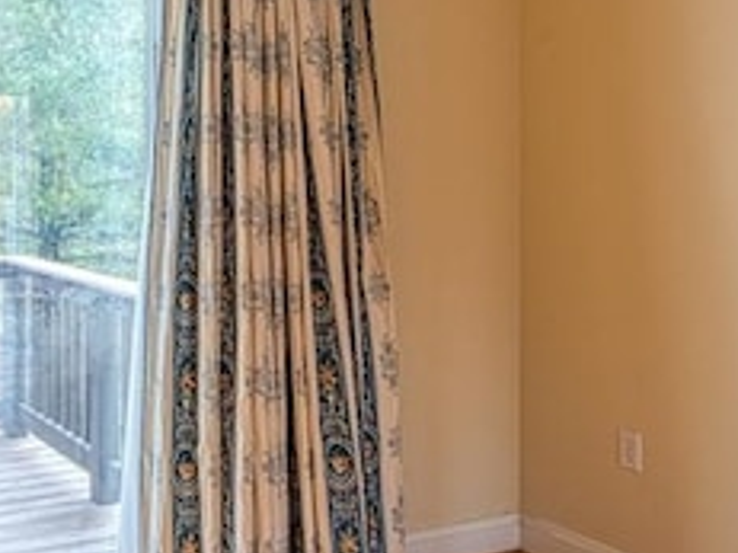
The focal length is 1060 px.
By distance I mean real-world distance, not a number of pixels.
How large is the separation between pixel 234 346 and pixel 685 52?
1554mm

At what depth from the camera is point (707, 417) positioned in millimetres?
3285

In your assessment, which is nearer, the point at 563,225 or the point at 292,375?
the point at 292,375

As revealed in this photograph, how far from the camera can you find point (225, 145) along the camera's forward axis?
2.86m

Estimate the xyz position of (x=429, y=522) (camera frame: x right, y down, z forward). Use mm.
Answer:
(174, 797, 3699)

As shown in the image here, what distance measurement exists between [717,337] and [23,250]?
6.41ft

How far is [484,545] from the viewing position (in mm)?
3818

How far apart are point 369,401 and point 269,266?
532 millimetres

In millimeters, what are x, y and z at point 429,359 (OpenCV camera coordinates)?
(179, 262, 3625)

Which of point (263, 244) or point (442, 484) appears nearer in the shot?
point (263, 244)

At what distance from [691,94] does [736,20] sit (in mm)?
240

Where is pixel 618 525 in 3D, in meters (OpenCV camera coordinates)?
(0.74, 0.75, 3.58)

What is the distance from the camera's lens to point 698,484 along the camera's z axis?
10.9ft

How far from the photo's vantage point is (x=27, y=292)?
2.86 metres

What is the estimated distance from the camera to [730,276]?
319 cm

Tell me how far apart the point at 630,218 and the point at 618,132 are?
0.27m

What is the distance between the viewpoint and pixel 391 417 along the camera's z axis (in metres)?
3.22

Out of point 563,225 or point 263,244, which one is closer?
point 263,244

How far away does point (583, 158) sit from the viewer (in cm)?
355

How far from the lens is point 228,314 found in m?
2.90

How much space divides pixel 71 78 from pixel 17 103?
176mm
